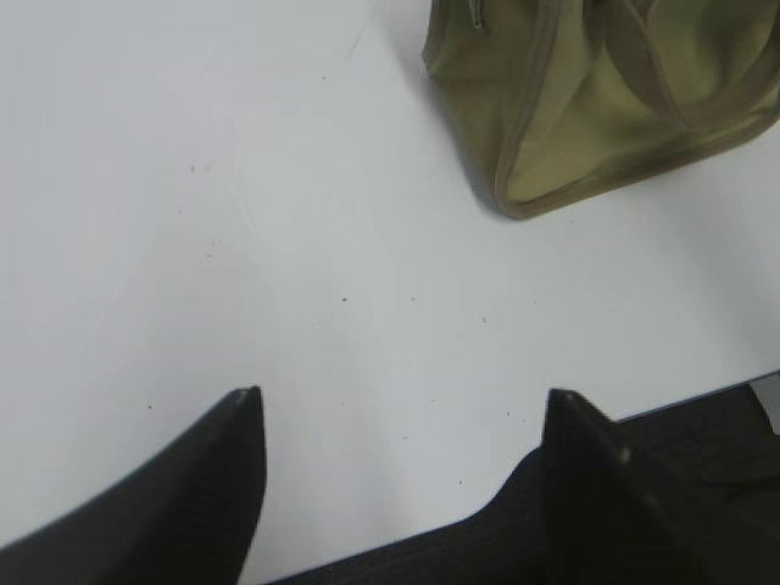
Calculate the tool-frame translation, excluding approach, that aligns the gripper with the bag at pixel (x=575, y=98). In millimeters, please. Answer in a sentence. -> To line the gripper up with the bag at pixel (x=575, y=98) in its own frame, it should move 100 millimeters to the right and 43 millimeters up.
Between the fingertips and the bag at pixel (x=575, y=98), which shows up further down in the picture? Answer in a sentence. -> The fingertips are further down in the picture.
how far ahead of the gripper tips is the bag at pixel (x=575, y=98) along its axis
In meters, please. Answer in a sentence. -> The axial distance from the jaws to the bag at pixel (x=575, y=98) is 0.250 meters.
